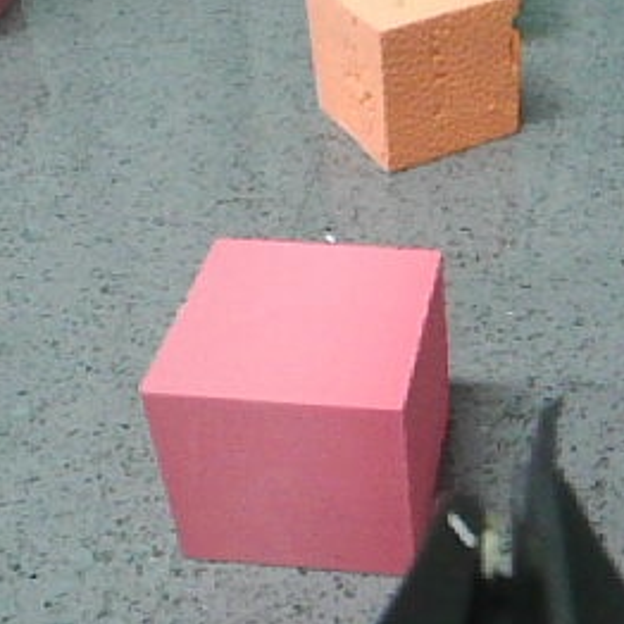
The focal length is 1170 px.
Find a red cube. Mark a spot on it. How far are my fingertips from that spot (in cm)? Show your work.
Where the fingertips would meet: at (515, 580), depth ~ 11.7 cm
Red cube: at (294, 391), depth ~ 26.7 cm
Ahead = object depth - fingertip depth = 26.7 - 11.7 = 15.0 cm
Right of the fingertips ~ -4.7 cm
Down from the fingertips ~ -0.2 cm
Straight-line distance = sqrt(ahead**2 + right**2 + down**2) = sqrt(15.0**2 + (-4.7)**2 + (-0.2)**2) = 15.7 cm
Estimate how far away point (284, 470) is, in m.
0.279
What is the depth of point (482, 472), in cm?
32.6
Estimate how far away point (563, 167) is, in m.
0.450
